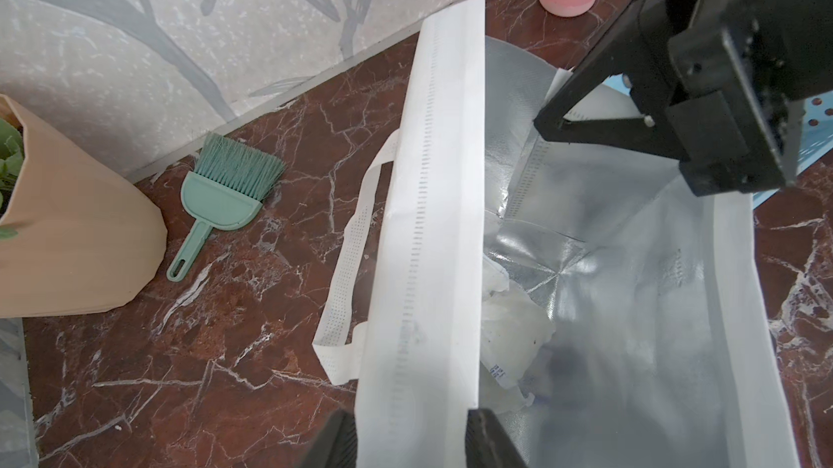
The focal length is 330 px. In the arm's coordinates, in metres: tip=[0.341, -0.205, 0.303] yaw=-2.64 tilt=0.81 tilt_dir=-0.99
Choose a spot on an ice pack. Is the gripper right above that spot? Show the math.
Ice pack: pixel (513, 317)
Spot straight below the gripper: (412, 422)
Offset right in the image: about 0.082 m
Offset up in the image: about 0.056 m
Image right, in the arm's axes = (cos(yaw), sin(yaw)) = (cos(-2.64), sin(-2.64)) = (-0.877, -0.481)
Image up, in the arm's axes = (-sin(yaw), cos(yaw)) = (0.481, -0.877)
Move = offset right * image right + offset up * image up = 0.082 * (-0.877, -0.481) + 0.056 * (0.481, -0.877) = (-0.045, -0.089) m
Target = tip + move = (0.341, -0.205) + (-0.045, -0.089) = (0.296, -0.294) m
Length of the move = sqrt((-0.045)^2 + (-0.089)^2) = 0.100 m
Lined up (within 0.02 m)? 0.100 >= 0.02, so no
